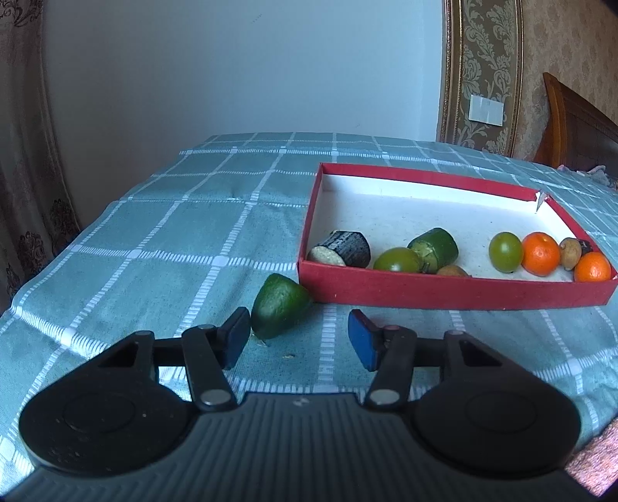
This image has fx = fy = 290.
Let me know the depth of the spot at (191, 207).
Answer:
Around 12.1 inches
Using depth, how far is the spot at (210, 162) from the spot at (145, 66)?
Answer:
Around 19.4 inches
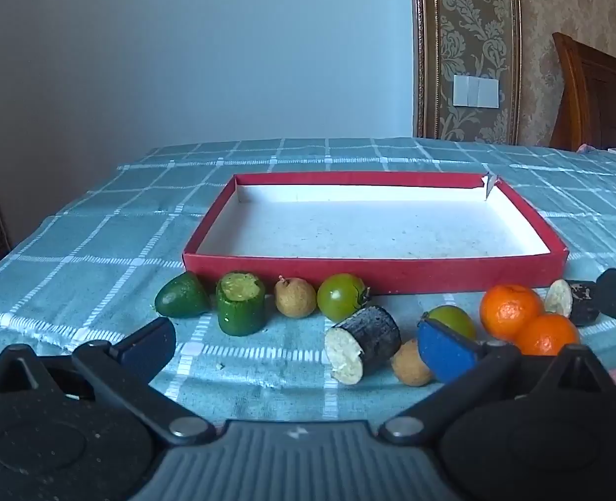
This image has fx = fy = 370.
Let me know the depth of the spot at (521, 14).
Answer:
Around 32.6 inches
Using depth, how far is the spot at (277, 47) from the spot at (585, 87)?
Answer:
Around 42.0 inches
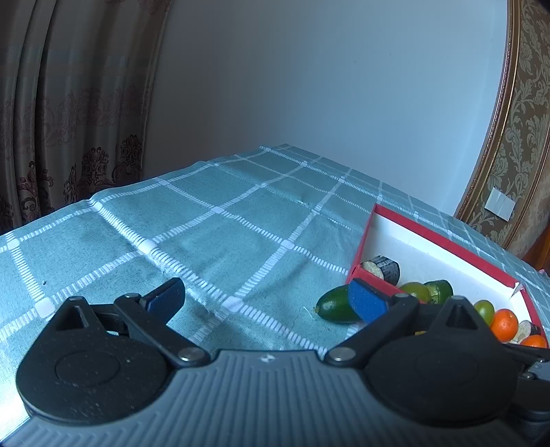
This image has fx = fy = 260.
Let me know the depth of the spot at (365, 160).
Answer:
Around 32.6 inches
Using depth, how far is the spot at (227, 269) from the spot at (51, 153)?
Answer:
Around 23.1 inches
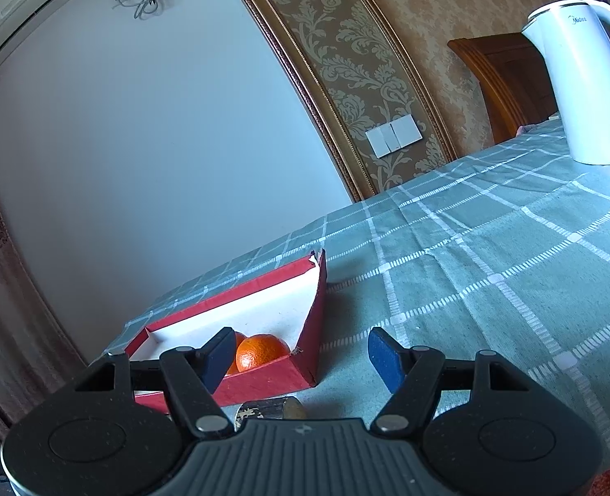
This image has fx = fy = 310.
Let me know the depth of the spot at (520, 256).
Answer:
Around 8.6 inches
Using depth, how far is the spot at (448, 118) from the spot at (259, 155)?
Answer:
Around 26.4 inches
